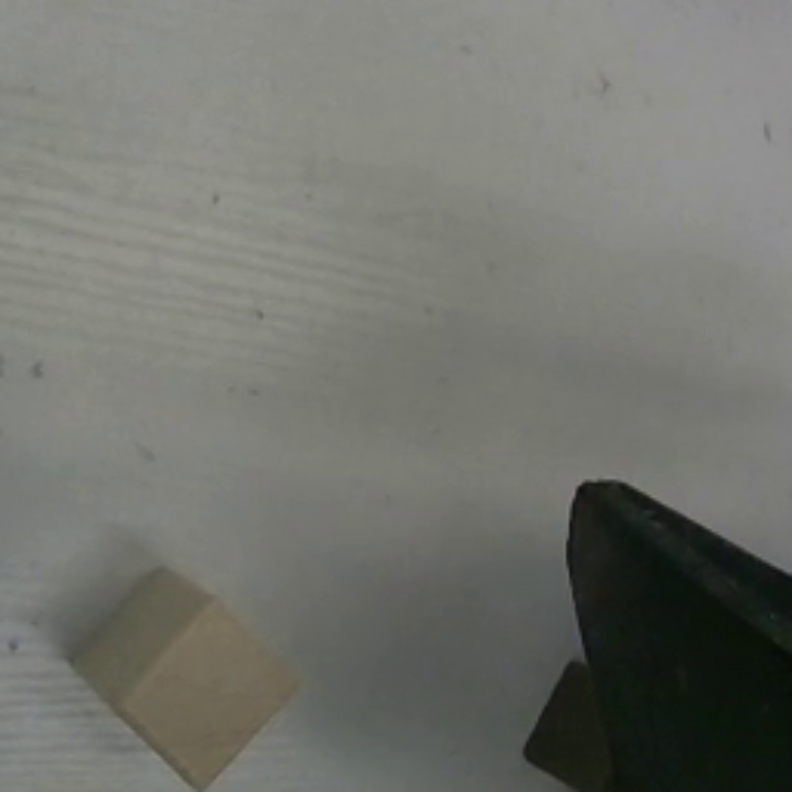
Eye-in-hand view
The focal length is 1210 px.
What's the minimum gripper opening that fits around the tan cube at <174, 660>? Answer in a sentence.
The width across the tan cube at <174, 660> works out to 3.8 cm.
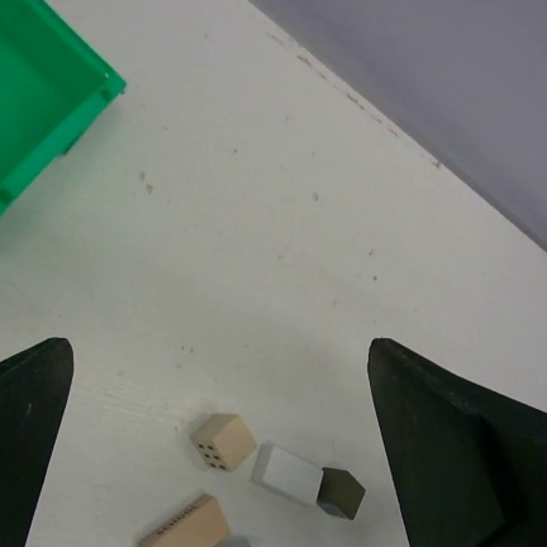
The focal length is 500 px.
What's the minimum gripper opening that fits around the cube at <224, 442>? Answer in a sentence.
The width across the cube at <224, 442> works out to 3.7 cm.
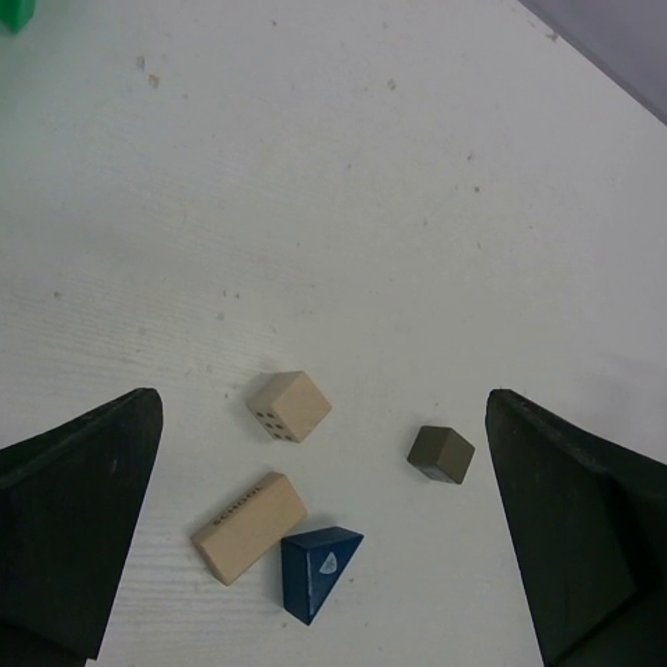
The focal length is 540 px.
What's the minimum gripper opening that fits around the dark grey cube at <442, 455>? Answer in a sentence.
The width across the dark grey cube at <442, 455> works out to 3.9 cm.
